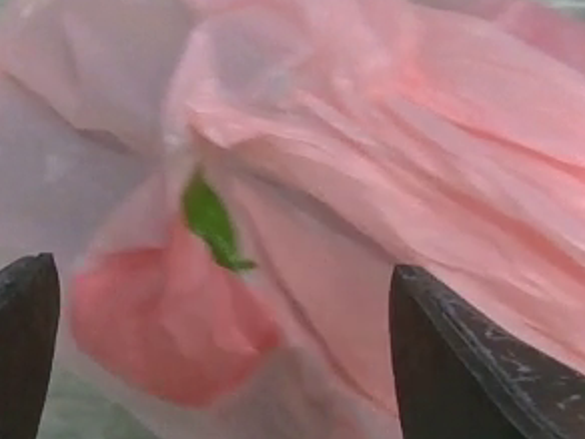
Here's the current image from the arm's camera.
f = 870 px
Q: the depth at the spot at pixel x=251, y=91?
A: about 16.1 centimeters
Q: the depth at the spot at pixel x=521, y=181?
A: about 15.1 centimeters
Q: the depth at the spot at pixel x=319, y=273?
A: about 16.9 centimeters
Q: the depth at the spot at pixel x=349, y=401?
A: about 17.9 centimeters
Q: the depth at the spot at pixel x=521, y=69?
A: about 16.4 centimeters
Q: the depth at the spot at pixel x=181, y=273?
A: about 18.2 centimeters
